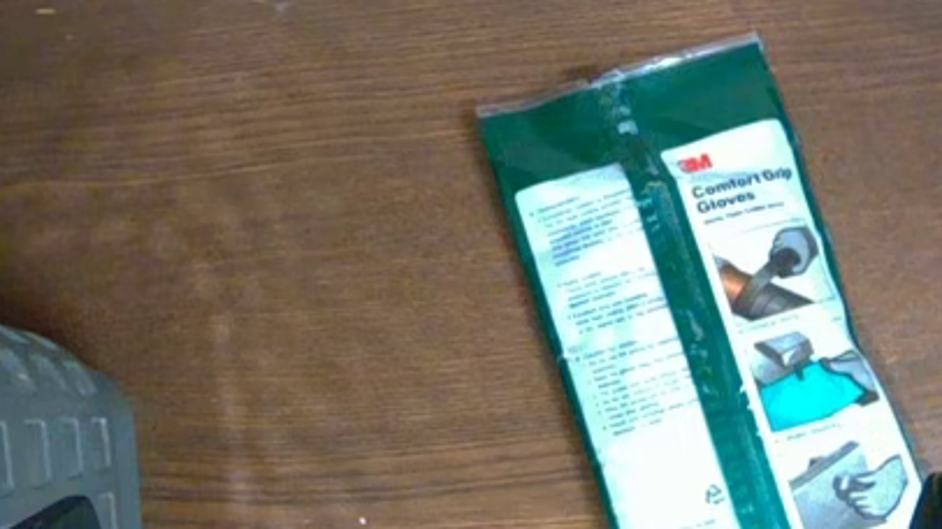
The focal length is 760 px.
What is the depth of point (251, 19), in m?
0.387
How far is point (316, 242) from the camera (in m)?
0.367
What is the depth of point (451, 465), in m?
0.347
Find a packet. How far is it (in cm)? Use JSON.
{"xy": [752, 462], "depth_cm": 32.4}
